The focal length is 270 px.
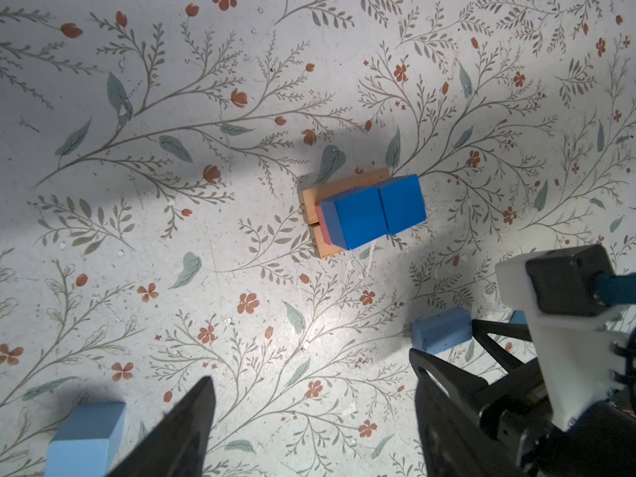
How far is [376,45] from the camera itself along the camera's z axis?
217 millimetres

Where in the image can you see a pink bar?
(323, 227)

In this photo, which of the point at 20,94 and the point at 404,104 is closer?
the point at 20,94

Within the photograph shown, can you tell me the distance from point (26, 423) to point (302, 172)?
0.794ft

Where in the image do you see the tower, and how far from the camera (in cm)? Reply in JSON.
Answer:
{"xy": [366, 214], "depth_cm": 16.6}

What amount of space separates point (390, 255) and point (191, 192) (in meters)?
0.171

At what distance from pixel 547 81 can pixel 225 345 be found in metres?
0.394

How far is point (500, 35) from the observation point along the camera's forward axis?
0.256 meters

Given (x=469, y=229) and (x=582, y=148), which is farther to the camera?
(x=582, y=148)

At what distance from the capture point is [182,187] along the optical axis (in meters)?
0.184

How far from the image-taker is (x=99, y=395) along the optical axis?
0.599ft

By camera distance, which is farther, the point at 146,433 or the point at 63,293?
the point at 146,433

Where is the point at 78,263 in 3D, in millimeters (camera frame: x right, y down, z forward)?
(-154, 15, 170)

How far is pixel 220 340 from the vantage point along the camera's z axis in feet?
0.672

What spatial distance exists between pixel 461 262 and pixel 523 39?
0.214 m

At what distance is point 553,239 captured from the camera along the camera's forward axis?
0.316 meters

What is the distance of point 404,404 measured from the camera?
272 millimetres

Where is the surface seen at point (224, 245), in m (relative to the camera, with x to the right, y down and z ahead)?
(-0.069, 0.005, 0.198)

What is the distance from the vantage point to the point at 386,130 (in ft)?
0.753
